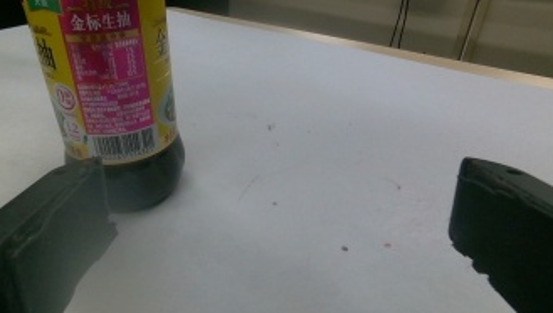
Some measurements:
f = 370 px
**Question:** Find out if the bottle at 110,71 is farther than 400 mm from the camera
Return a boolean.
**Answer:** false

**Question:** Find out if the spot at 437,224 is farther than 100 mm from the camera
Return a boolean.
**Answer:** true

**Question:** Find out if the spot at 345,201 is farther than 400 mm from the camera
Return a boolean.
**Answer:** false

